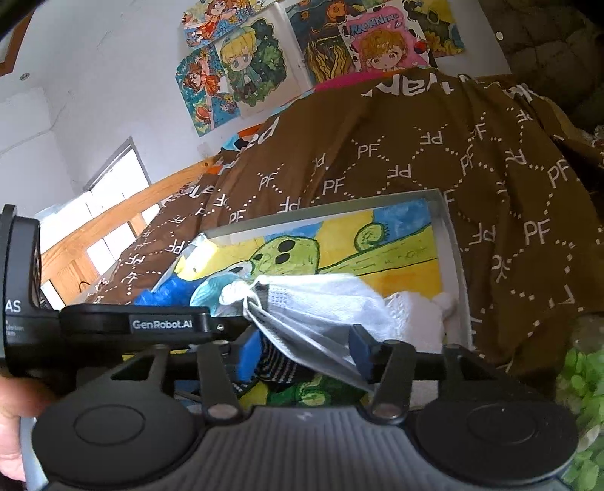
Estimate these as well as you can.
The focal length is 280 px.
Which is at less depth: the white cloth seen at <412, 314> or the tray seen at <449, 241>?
The white cloth

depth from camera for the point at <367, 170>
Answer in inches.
14.6 in

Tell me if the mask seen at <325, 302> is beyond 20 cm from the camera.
Nope

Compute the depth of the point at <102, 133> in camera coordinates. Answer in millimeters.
1323 mm

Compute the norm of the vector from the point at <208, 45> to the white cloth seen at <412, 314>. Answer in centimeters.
122.2 cm

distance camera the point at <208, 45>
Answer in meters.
0.840 m

